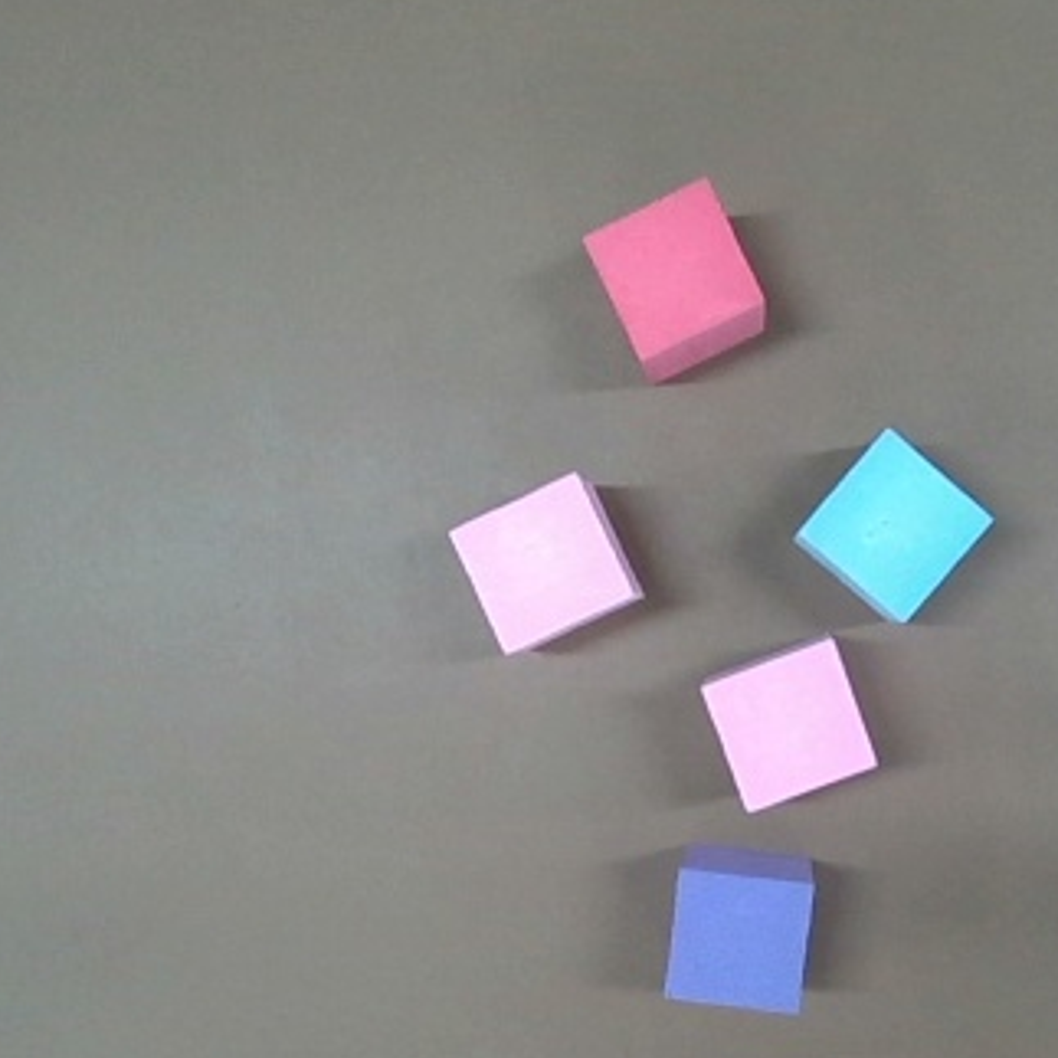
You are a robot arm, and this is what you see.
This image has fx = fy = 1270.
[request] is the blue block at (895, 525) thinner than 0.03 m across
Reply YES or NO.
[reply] NO
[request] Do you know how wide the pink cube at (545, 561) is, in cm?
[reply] 6.5
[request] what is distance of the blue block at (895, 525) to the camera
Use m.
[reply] 0.548
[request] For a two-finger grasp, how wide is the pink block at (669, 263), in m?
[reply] 0.059
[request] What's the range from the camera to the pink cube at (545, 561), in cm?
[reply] 55.8
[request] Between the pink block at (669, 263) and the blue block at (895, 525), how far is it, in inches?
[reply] 5.8
